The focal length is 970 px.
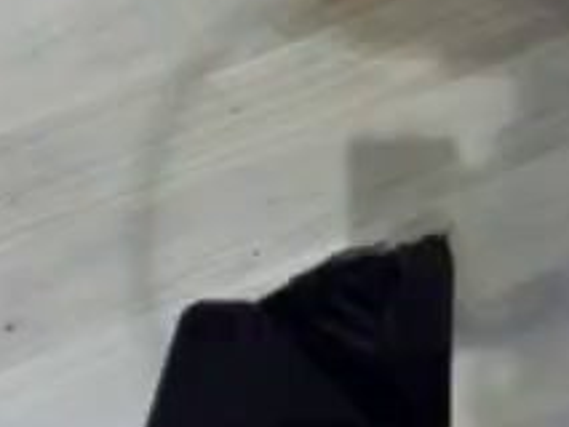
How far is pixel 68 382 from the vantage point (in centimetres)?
43.9

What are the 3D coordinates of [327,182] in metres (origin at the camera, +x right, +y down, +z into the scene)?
(0.019, -0.013, 0.410)

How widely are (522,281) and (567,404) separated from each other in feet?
0.187

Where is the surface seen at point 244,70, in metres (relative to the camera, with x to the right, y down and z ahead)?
(-0.015, -0.059, 0.409)

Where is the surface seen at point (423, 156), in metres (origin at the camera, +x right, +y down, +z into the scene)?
(0.058, -0.024, 0.401)

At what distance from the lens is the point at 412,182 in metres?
0.404

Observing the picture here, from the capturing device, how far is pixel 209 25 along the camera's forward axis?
40.9 cm

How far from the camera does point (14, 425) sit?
44.6 cm

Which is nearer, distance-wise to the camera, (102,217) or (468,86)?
(468,86)

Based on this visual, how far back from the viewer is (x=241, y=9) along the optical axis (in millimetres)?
406

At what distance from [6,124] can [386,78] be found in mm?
159

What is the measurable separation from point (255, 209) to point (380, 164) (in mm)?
56

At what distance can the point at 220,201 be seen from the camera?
1.372ft

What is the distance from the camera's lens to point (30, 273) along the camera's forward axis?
0.435m

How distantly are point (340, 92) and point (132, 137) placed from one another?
0.089 meters

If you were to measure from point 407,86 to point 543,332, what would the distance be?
11.9cm

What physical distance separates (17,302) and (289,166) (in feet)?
0.426

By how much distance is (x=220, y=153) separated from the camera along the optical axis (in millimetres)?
415

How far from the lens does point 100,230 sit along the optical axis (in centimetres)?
42.8

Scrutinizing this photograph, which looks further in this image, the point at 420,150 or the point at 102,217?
the point at 102,217
